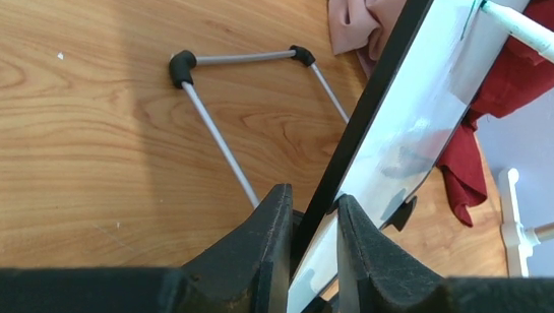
Give the 3D distance separating the point at (449, 247) and the point at (69, 118).
41.4 centimeters
Looking at this photo, would you say the point at (449, 247) is nearer to the camera than the point at (237, 34)?
no
Please tell me the depth of the point at (161, 249) as seen from the camera.
20.3 centimeters
Tell me if the point at (207, 229) is nearer to the camera than 10 centimeters.
no
Could you estimate how far the point at (69, 118) is from the camera?
19.2 centimeters
